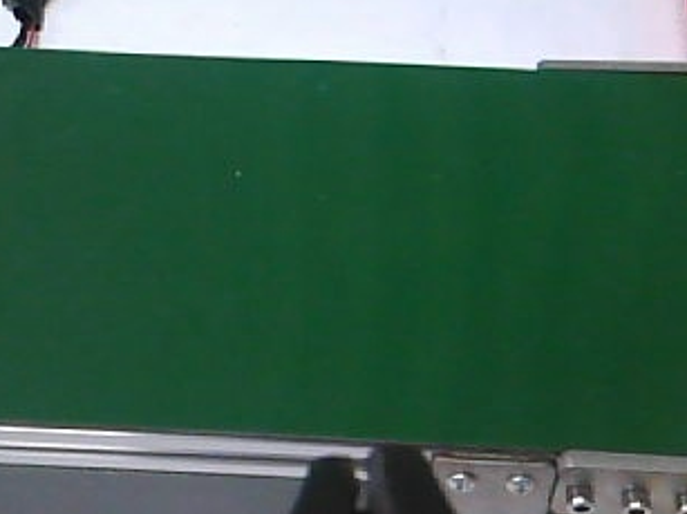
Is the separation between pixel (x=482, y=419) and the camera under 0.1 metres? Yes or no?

No.

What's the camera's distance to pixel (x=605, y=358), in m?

Roughly 0.307 metres from the viewpoint.

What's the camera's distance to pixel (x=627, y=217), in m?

Depth: 0.338 metres.

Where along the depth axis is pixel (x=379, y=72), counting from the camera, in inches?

Its depth is about 14.9 inches.

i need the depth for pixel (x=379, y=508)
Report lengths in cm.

9.8 centimetres, roughly.

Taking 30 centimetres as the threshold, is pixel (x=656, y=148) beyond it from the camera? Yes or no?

Yes.

